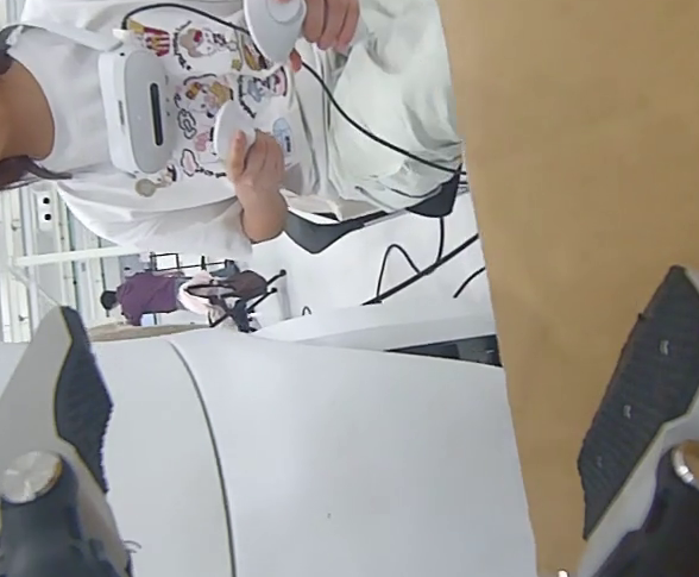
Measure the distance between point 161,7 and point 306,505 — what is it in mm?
657

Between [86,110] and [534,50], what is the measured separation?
27.75 inches

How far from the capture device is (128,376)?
0.847 ft

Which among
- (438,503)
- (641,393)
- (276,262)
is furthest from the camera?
(276,262)

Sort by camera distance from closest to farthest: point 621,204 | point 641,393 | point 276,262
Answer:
point 641,393
point 621,204
point 276,262

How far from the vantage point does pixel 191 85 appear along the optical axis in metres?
0.73

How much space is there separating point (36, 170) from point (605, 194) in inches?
30.57

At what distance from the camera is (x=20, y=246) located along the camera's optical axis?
190.92 inches

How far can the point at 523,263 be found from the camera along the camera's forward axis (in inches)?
5.73

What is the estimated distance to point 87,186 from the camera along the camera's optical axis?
77.2 centimetres

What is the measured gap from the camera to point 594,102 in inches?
4.68

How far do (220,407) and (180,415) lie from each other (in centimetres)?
1.7

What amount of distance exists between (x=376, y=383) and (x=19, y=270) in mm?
5330

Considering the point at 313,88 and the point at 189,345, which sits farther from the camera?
the point at 313,88

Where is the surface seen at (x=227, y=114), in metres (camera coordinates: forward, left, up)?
(0.758, 0.172, 0.230)

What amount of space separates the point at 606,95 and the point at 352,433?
0.607ft

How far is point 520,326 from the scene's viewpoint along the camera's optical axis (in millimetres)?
150

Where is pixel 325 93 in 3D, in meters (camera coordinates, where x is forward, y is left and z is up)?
(0.762, 0.043, 0.261)

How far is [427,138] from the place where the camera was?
622 millimetres

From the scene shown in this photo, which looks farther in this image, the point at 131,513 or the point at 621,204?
the point at 131,513

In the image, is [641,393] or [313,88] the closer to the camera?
[641,393]

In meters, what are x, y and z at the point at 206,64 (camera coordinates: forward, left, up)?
(0.721, 0.191, 0.283)

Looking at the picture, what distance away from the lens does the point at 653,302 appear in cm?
9.3
